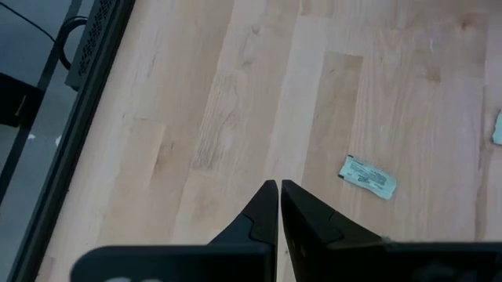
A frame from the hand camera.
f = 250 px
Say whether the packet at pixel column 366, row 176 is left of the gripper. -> No.
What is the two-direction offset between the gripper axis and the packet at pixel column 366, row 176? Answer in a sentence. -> It's 0.118 meters right and 0.078 meters down in the gripper's frame.
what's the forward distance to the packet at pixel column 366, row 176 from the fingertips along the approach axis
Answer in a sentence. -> In the gripper's forward direction, the gap from the tips to the packet at pixel column 366, row 176 measures 0.161 meters.
